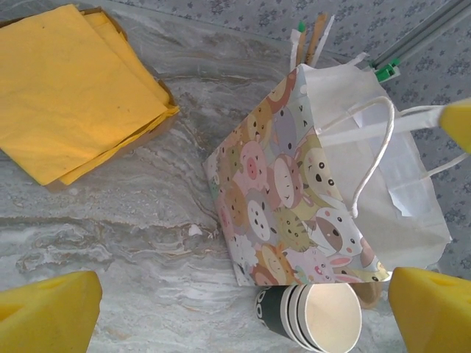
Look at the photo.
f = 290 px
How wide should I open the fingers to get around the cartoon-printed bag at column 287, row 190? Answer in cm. 25.6 centimetres
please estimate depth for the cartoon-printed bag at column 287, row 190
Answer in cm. 28.8 centimetres
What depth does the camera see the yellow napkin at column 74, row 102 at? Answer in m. 0.376 metres
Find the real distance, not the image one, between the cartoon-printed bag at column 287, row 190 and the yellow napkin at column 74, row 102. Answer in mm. 299 millimetres
